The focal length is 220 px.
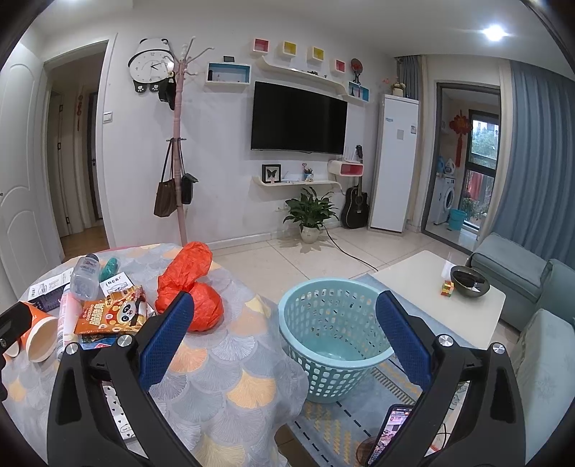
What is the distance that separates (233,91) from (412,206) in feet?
8.206

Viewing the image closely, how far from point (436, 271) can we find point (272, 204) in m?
1.567

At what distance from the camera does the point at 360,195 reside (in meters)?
2.605

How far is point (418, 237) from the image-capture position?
252.9 centimetres

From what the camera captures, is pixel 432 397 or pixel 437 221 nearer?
pixel 432 397

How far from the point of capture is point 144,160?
1.415 meters

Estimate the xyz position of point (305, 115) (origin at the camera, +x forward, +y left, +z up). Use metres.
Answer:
(1.897, -0.170, 1.127)

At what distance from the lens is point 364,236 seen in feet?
8.063

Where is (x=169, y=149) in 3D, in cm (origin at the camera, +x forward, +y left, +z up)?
(130.4, 82.2, 58.8)

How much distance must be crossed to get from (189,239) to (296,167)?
1233 millimetres

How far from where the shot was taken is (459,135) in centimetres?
283.7

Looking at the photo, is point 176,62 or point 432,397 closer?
point 432,397

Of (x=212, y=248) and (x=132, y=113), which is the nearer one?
(x=132, y=113)

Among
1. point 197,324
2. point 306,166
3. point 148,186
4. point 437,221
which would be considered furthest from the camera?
point 437,221

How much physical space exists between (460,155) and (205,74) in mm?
4143

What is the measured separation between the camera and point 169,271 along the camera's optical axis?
29.6 cm

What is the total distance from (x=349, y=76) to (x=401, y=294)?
7.805ft

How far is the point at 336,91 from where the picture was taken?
201.8cm

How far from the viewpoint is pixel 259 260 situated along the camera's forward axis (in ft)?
6.123

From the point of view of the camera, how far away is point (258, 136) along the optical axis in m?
1.769

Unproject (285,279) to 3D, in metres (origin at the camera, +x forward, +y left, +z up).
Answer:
(1.632, 0.014, -0.342)

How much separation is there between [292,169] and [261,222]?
23.74 inches

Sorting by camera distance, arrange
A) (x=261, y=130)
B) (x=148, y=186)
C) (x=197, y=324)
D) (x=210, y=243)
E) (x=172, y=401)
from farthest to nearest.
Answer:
1. (x=210, y=243)
2. (x=261, y=130)
3. (x=148, y=186)
4. (x=197, y=324)
5. (x=172, y=401)
